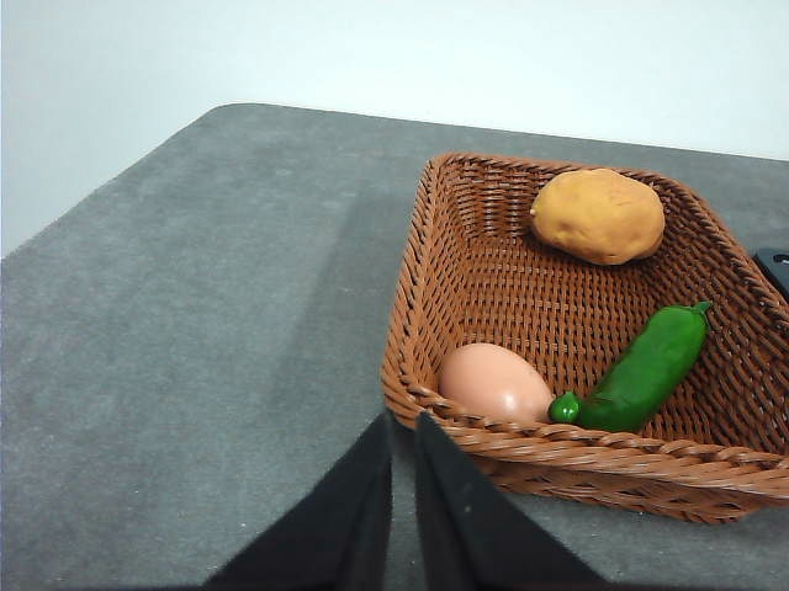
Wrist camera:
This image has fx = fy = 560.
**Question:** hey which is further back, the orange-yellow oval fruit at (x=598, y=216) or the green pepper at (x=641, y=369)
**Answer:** The orange-yellow oval fruit is deeper.

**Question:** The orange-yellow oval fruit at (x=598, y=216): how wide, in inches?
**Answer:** Around 2.4 in across.

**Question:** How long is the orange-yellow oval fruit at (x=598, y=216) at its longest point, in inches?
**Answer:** Looks like 3.6 in.

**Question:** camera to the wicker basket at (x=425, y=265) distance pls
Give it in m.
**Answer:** The camera is 0.298 m from the wicker basket at (x=425, y=265).

